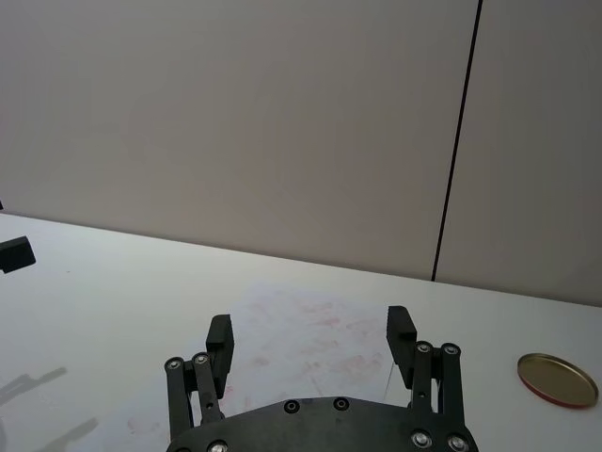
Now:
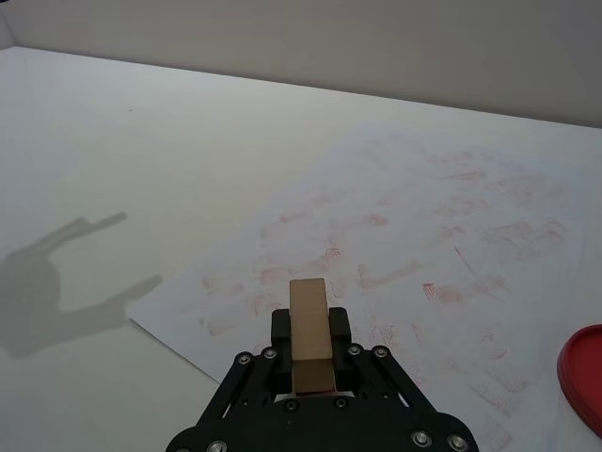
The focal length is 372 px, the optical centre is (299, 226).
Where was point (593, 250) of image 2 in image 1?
[398, 373]
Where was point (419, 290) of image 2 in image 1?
hidden
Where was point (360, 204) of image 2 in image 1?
[251, 349]
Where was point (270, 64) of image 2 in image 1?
[190, 231]
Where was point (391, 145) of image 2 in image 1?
[277, 299]
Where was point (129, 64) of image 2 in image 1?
[68, 225]
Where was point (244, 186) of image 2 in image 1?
[164, 339]
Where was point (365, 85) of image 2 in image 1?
[263, 248]
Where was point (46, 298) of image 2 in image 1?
out of view
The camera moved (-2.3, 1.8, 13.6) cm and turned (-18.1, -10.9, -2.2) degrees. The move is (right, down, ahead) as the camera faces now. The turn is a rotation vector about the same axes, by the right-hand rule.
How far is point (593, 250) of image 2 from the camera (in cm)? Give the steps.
In image 1: (398, 373)
Lens distortion: small
Without the rotation = (398, 373) rotated by (18.1, 10.9, 2.2) degrees = (465, 259)
Disparity in x = 465 - 593 = -128 px
Pixels from centre = 465 - 299 = 166 px
Depth = (focal length * move right - pixels from centre * move ahead) / disparity = (372 * (-2.3) - 166 * 13.6) / (-128) = (-855.6 - 2257.6) / (-128) = -3113.2 / (-128) = 24.3 cm
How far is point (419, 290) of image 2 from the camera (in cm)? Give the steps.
In image 1: hidden, so can't triangulate
Depth by eye ≈ 21.9 cm
